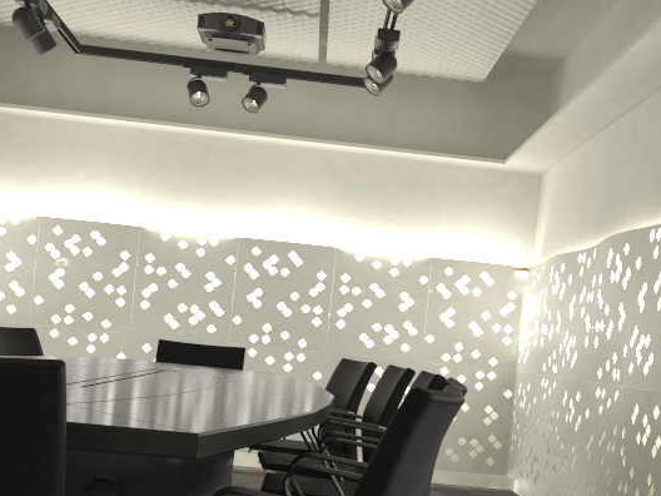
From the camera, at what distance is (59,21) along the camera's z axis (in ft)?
16.0

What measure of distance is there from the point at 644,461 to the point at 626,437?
259 mm

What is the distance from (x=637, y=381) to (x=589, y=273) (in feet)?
3.87

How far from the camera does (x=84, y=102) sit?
7063 millimetres

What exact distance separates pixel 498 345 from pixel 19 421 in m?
5.57

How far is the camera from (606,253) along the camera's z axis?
4.92 metres

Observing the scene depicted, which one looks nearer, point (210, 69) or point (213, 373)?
point (213, 373)

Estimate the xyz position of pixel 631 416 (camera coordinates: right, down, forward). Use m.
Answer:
(1.18, 0.66, 4.25)

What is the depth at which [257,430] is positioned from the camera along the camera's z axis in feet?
6.59

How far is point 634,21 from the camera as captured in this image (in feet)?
17.2

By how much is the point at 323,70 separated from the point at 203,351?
245cm

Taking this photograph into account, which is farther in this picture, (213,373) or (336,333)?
(336,333)

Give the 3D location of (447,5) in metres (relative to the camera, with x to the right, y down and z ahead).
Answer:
(0.57, -1.16, 5.43)

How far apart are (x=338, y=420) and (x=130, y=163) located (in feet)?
12.0

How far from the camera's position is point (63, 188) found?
7.01 meters

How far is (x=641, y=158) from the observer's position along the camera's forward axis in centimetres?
484

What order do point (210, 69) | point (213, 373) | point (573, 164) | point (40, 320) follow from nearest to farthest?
1. point (213, 373)
2. point (210, 69)
3. point (573, 164)
4. point (40, 320)

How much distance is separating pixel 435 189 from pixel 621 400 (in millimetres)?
2822

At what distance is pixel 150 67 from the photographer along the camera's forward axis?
7.09 meters

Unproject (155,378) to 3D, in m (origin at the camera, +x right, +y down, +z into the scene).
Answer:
(-0.53, 0.40, 3.37)

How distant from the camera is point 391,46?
178 inches

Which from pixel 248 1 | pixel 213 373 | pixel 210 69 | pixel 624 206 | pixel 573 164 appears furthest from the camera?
pixel 573 164

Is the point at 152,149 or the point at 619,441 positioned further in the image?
the point at 152,149
